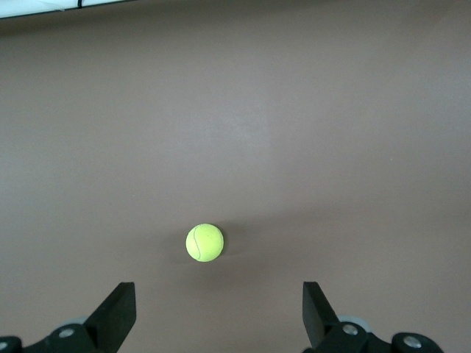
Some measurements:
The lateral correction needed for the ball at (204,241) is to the left.
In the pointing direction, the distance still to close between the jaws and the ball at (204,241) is 31.6 cm.
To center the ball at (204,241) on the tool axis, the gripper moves 4.6 cm to the left and 7.1 cm down.
